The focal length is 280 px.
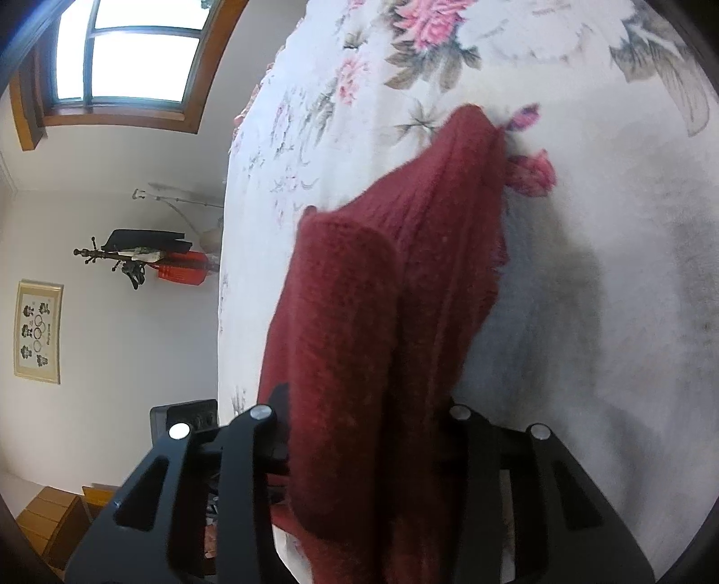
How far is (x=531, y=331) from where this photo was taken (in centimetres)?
11.0

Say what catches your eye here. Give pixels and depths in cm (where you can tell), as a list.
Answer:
- coat rack [132,264]: 172.3 cm
- window [126,59]

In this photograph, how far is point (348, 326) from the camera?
7.0 centimetres

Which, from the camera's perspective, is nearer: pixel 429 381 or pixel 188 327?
pixel 429 381

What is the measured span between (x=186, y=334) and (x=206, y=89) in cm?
202.9

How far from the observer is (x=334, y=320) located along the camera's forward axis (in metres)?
0.070

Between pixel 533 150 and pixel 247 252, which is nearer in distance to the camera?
pixel 533 150

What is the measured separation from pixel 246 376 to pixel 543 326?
589mm

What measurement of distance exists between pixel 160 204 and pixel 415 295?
117.83 inches

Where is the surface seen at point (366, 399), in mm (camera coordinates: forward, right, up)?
(72, 2, -28)

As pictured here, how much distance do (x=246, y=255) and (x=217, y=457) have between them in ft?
2.198

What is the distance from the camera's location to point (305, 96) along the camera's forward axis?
468 millimetres

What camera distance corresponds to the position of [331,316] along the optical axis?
0.230ft

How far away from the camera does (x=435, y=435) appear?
0.266 ft

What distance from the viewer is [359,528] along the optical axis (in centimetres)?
6.9

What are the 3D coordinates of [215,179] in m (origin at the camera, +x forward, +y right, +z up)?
(2.248, -1.389, 1.126)

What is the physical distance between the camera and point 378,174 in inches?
9.22

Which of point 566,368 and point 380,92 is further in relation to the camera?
point 380,92
